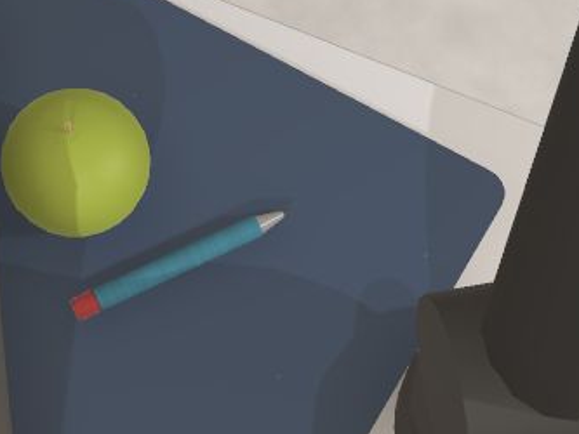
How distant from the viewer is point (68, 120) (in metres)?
0.811

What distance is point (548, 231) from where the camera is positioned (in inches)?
22.58

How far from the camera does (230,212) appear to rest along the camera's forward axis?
0.875 m

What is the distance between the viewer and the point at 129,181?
82.0cm

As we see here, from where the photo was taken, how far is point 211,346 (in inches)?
33.24

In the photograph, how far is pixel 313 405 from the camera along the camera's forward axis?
83.4 centimetres

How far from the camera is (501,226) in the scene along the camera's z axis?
2.894ft

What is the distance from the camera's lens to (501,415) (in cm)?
69.3

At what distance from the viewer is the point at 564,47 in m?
1.720
